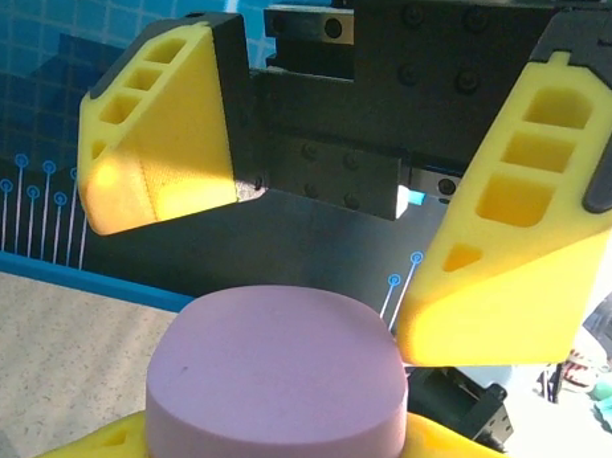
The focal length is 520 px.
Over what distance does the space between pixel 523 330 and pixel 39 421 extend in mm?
453

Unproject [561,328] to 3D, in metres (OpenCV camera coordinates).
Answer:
(0.045, 0.018, 0.093)

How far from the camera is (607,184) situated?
3.43 inches

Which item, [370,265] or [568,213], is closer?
[568,213]

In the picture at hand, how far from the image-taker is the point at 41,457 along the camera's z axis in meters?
0.067

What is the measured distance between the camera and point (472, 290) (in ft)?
0.273

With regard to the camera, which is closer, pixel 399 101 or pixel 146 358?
pixel 399 101

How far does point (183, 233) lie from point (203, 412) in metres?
0.642

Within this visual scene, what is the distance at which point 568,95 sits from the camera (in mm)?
102

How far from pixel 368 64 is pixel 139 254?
603mm

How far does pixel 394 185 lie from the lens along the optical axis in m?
0.167

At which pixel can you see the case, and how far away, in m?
[274,432], 0.061 m

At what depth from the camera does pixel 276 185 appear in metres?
0.193

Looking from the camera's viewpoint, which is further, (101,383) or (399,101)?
(101,383)

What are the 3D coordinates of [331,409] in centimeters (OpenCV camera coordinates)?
(0.3, 2.3, 6.6)

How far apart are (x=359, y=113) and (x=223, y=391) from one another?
0.114 metres

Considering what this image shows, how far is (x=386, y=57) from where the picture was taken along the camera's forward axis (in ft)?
0.486

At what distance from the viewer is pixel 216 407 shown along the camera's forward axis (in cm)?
6.4
